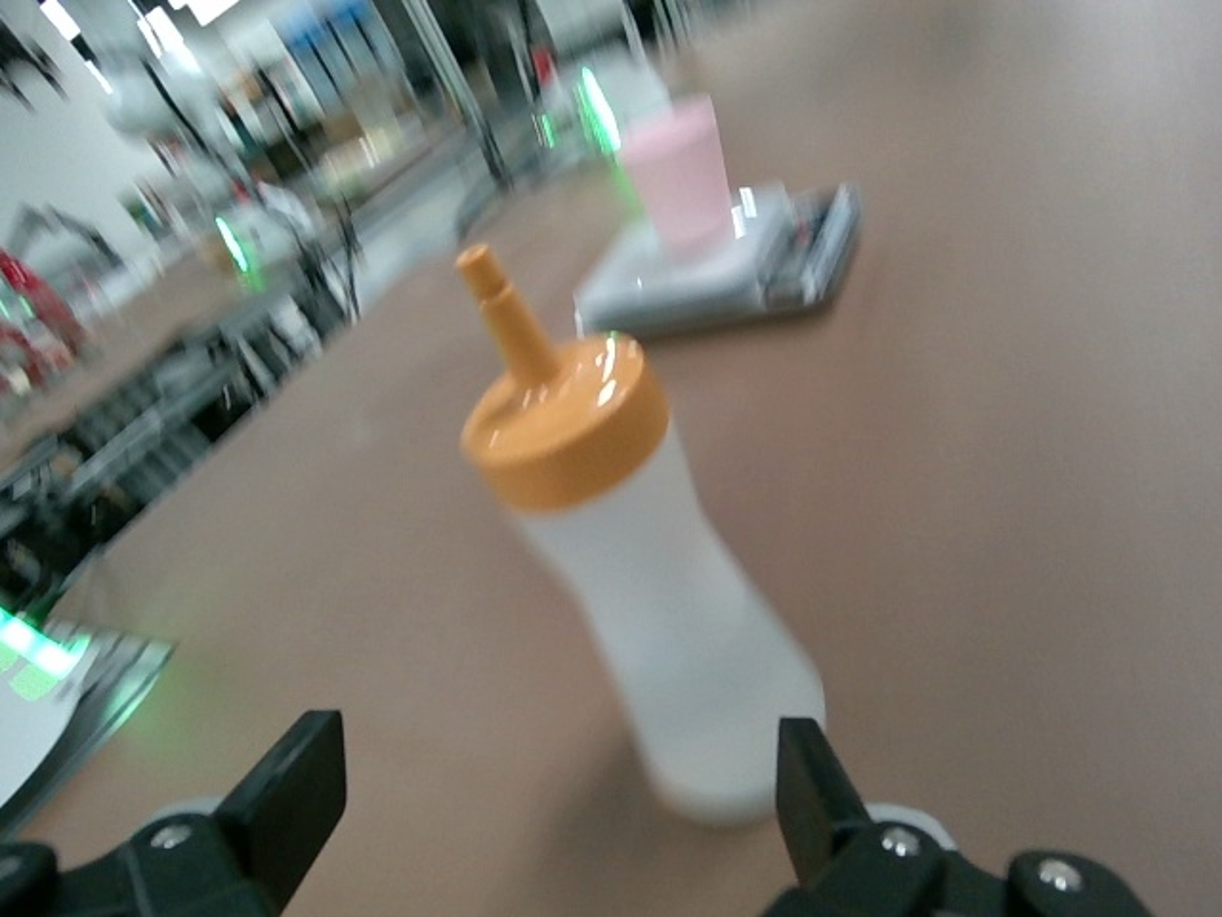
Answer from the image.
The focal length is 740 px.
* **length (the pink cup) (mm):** 100
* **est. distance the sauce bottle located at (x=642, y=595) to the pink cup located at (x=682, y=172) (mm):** 385
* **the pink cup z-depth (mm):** 506
